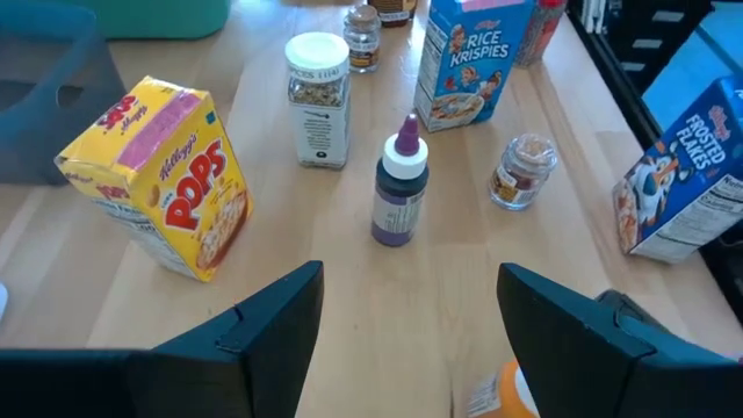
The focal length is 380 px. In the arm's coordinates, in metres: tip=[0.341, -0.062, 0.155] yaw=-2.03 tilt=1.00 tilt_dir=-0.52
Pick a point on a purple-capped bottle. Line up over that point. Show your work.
Purple-capped bottle: pixel (401, 192)
Where the gripper would land: (370, 397)
Offset right in the image: about 0.014 m
Offset up in the image: about 0.107 m
Image right, in the arm's axes = (cos(yaw), sin(yaw)) = (cos(-2.03), sin(-2.03)) = (-0.443, -0.896)
Image up, in the arm's axes = (-sin(yaw), cos(yaw)) = (0.896, -0.443)
Move = offset right * image right + offset up * image up = 0.014 * (-0.443, -0.896) + 0.107 * (0.896, -0.443) = (0.090, -0.060) m
Target = tip + move = (0.341, -0.062) + (0.090, -0.060) = (0.431, -0.122) m
Distance to move = sqrt(0.090^2 + (-0.060)^2) = 0.108 m
Lined up before moving (within 0.02 m)? 0.108 >= 0.02, so no
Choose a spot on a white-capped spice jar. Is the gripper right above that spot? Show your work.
White-capped spice jar: pixel (319, 98)
Where the gripper would land: (370, 397)
Offset right in the image: about -0.044 m
Offset up in the image: about 0.184 m
Image right, in the arm's axes = (cos(yaw), sin(yaw)) = (cos(-2.03), sin(-2.03)) = (-0.443, -0.896)
Image up, in the arm's axes = (-sin(yaw), cos(yaw)) = (0.896, -0.443)
Move = offset right * image right + offset up * image up = -0.044 * (-0.443, -0.896) + 0.184 * (0.896, -0.443) = (0.184, -0.042) m
Target = tip + move = (0.341, -0.062) + (0.184, -0.042) = (0.525, -0.104) m
Distance to move = sqrt(0.184^2 + (-0.042)^2) = 0.189 m
Lined up (within 0.02 m)? 0.189 >= 0.02, so no
